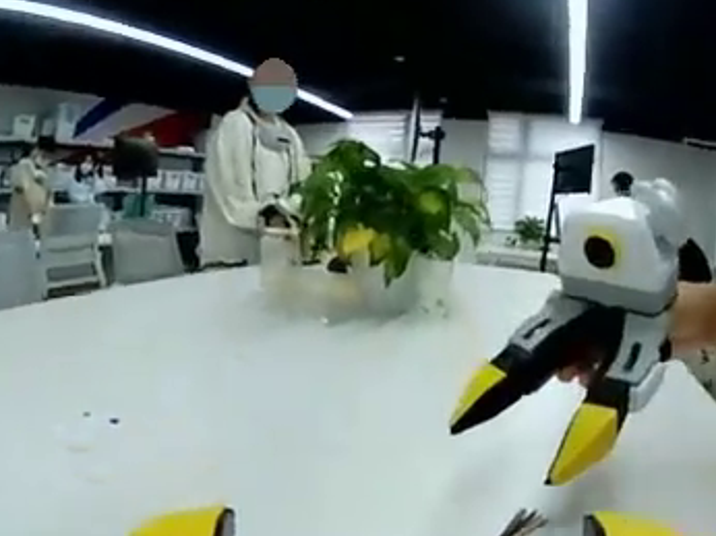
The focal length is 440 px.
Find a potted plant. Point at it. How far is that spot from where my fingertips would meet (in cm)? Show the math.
Where the fingertips would meet: at (407, 483), depth ≈ 12.4 cm
Potted plant: at (388, 222), depth ≈ 72.1 cm
Ahead = object depth - fingertip depth = 72.1 - 12.4 = 59.7 cm
Right of the fingertips ≈ -4.5 cm
Down from the fingertips ≈ -20.5 cm
Total distance = √(ahead² + right² + down²) = √(59.7² + (-4.5)² + (-20.5)²) = 63.3 cm
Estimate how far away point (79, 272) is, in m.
2.160
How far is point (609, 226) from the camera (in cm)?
24.1
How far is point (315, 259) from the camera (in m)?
0.814
